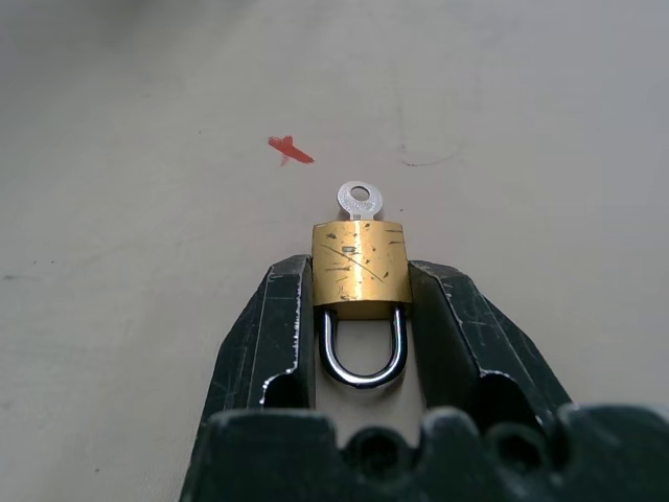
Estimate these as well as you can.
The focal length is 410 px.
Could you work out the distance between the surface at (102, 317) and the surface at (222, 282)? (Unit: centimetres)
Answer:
2.7 centimetres.
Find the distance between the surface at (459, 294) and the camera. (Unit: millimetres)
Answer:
75 millimetres.
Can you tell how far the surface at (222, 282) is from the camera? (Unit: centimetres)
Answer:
10.1 centimetres.
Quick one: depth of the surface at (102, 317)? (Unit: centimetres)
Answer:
9.3 centimetres.
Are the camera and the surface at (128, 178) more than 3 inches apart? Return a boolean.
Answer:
True
